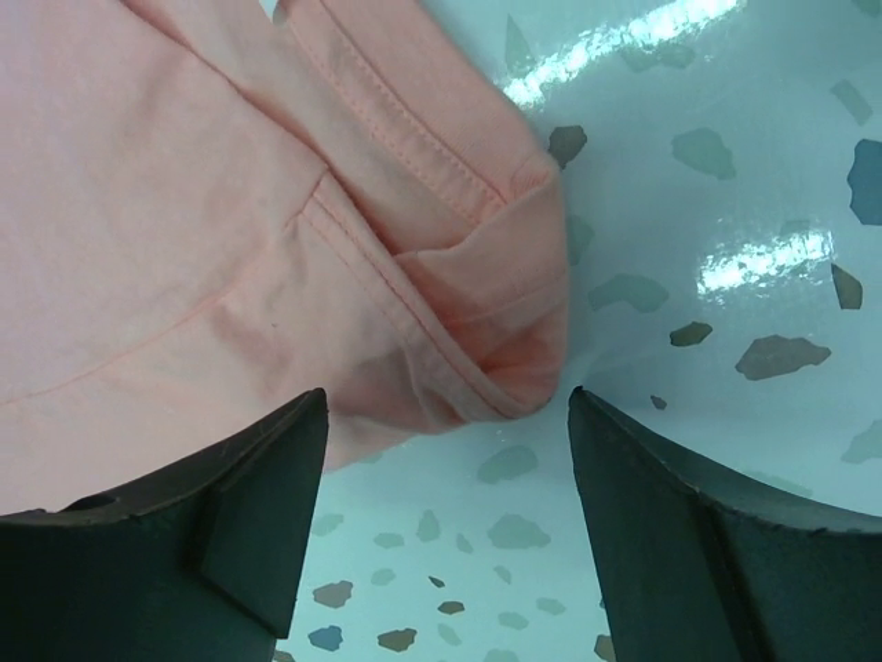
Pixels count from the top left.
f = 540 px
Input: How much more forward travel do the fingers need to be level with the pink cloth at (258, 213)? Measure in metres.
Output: about 0.042 metres
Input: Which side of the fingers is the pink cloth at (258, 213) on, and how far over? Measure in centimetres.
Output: 5.3 centimetres left
